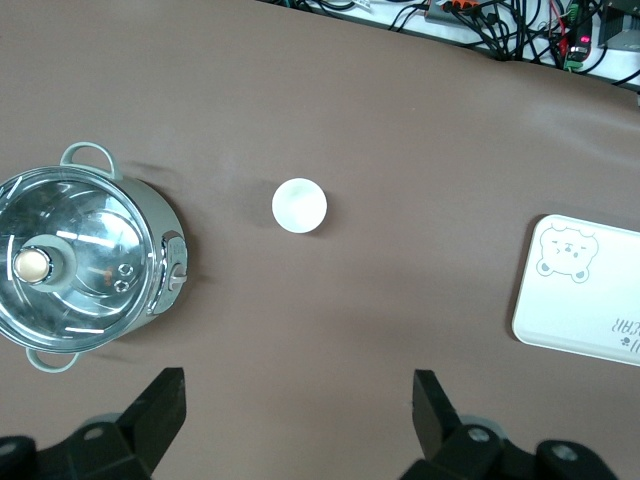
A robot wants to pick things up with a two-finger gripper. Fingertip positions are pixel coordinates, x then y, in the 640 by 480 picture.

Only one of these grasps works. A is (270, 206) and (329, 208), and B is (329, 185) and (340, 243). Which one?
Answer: A

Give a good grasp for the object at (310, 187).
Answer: [[275, 224], [324, 188]]

